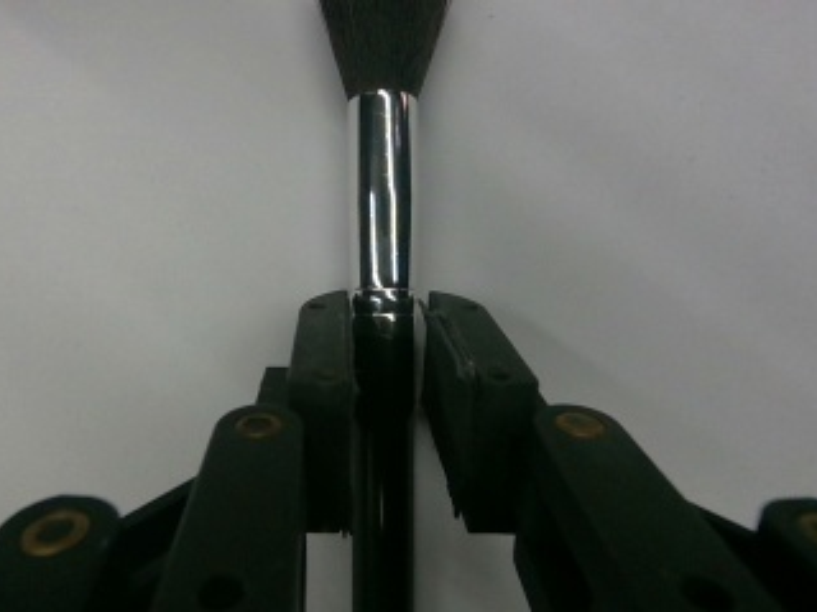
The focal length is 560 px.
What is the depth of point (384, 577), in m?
0.085
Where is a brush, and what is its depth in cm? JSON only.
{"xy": [381, 31], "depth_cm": 8.9}
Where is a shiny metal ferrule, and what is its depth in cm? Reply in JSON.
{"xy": [381, 108], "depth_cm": 8.9}
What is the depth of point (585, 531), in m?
0.054
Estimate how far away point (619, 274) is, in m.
0.113
